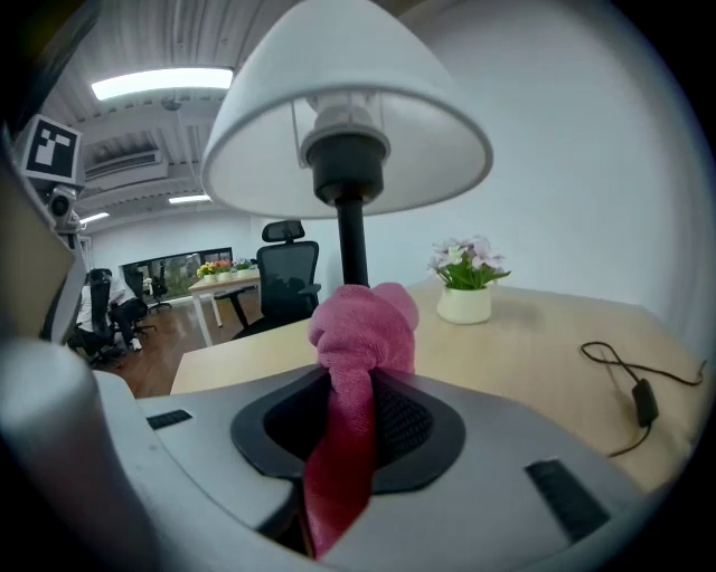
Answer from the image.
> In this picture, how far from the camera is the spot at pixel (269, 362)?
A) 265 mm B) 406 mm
A)
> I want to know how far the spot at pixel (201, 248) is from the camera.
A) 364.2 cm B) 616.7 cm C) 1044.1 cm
A)
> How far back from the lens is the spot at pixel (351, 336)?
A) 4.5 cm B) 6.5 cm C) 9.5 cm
C)
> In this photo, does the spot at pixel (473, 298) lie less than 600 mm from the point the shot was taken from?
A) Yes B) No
A)
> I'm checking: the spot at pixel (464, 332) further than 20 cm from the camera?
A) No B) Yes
B)
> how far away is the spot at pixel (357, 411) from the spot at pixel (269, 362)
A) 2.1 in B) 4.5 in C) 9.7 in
C)
